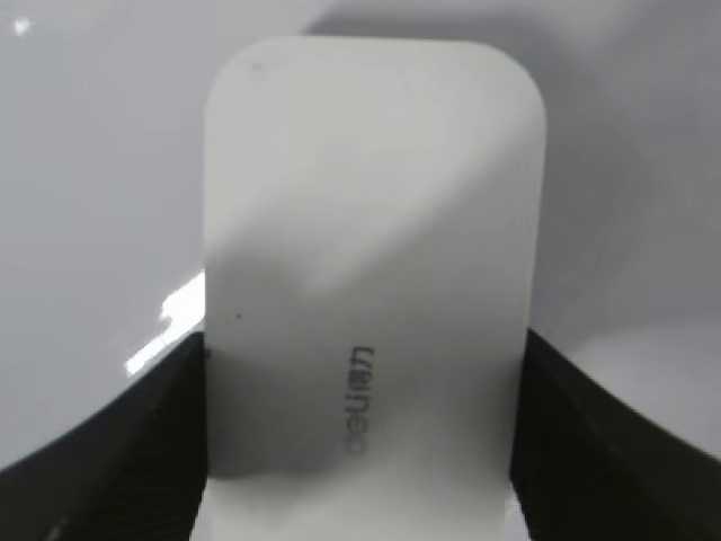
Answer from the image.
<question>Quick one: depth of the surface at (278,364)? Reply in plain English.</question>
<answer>0.102m.</answer>
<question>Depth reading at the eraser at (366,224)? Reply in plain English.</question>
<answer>0.098m, roughly.</answer>
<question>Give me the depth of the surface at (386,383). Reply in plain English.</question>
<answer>The camera is 0.101m from the surface at (386,383).</answer>
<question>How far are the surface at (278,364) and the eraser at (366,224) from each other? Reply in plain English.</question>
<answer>0.030m or so.</answer>
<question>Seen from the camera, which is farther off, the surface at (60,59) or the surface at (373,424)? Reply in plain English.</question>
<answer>The surface at (60,59), I'd say.</answer>
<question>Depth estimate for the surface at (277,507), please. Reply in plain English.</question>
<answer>It's 0.107m away.</answer>
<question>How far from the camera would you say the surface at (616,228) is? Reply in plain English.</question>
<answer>0.143m or so.</answer>
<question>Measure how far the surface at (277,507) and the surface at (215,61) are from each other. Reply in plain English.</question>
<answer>About 0.106m, straight-line.</answer>
